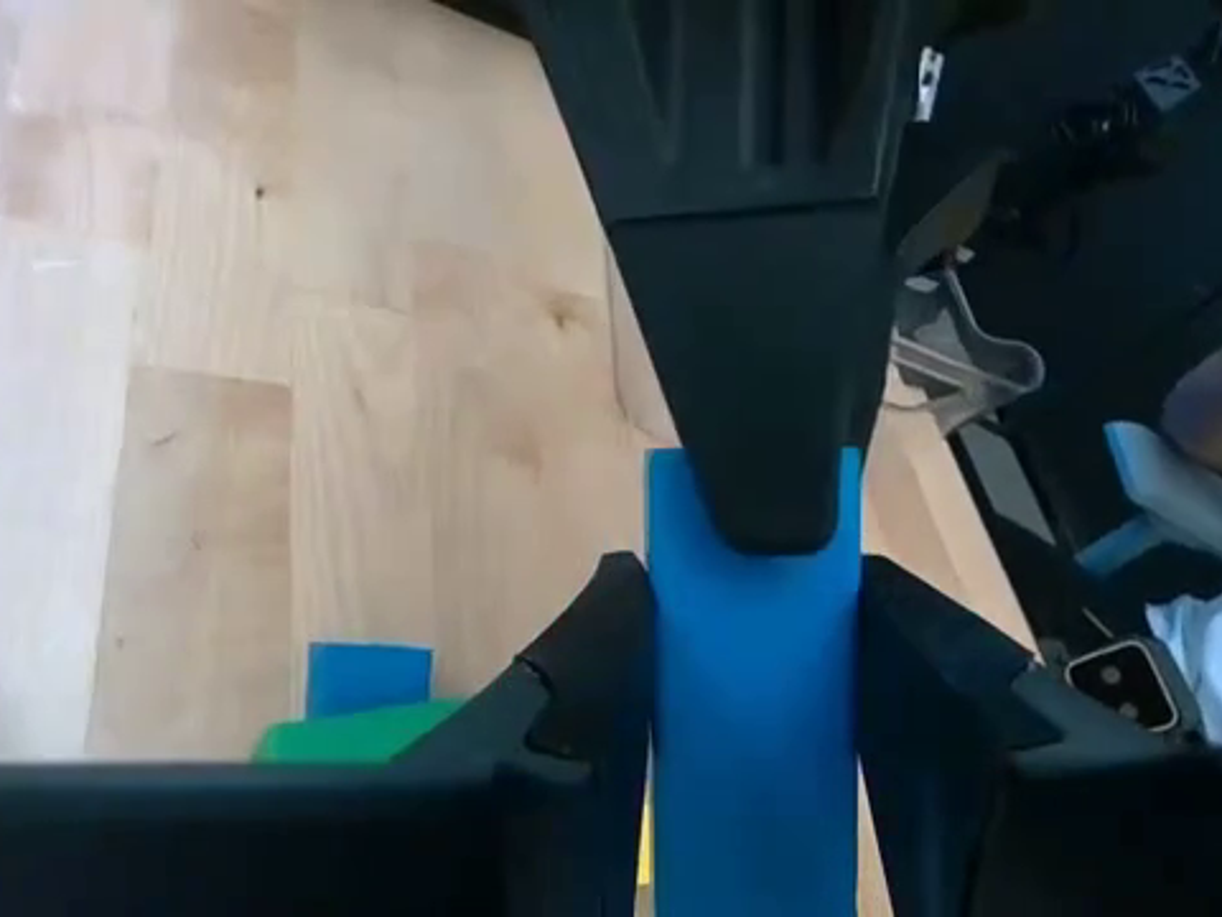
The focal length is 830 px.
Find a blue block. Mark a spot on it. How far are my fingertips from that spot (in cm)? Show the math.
Where the fingertips would meet: at (737, 610), depth ≈ 11.0 cm
Blue block: at (367, 676), depth ≈ 22.5 cm
Forward = object depth − fingertip depth = 22.5 − 11.0 = 11.5 cm
Right of the fingertips ≈ -9.0 cm
Down from the fingertips ≈ 3.8 cm
Distance = √(forward² + right² + down²) = √(11.5² + (-9.0)² + 3.8²) = 15.1 cm
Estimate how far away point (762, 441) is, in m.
0.085
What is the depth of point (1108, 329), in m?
2.102
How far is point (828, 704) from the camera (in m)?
0.093
